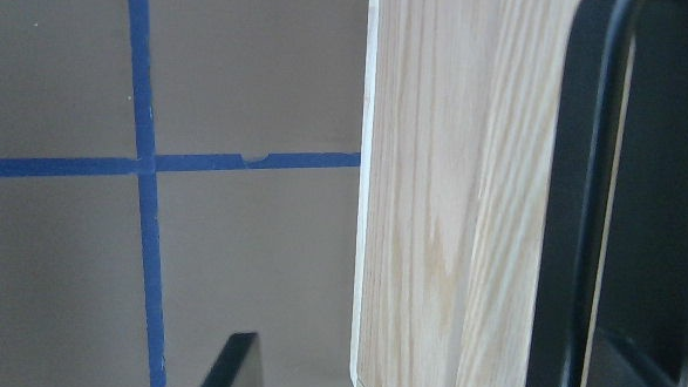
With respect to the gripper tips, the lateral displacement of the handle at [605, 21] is 1.4 in right.
